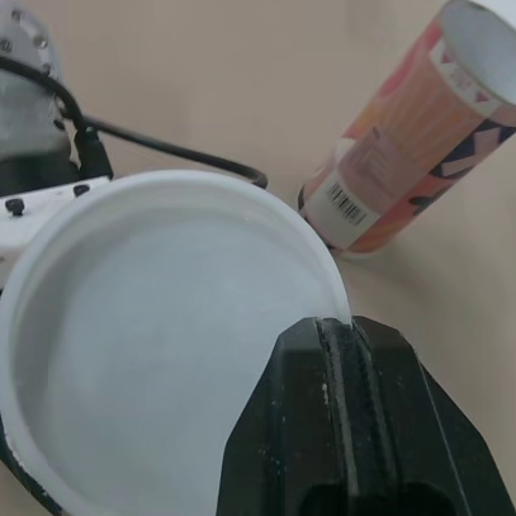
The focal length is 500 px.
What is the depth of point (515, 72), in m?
0.243
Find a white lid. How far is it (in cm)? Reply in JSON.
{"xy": [146, 306], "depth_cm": 10.5}
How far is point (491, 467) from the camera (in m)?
0.062
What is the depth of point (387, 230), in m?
0.315
